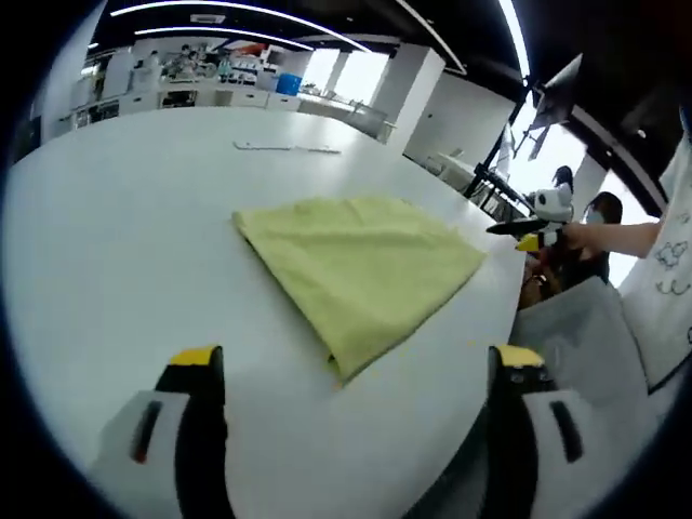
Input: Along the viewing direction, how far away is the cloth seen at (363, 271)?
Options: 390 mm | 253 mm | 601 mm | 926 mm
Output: 253 mm
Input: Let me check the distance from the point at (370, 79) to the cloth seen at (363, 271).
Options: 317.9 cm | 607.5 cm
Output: 607.5 cm
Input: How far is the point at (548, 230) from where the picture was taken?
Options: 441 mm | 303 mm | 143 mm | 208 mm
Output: 303 mm
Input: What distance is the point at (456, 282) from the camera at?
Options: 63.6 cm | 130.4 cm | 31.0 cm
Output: 31.0 cm
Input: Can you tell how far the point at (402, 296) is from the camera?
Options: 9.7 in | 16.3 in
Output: 9.7 in
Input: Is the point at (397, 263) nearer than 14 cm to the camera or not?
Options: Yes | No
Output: No
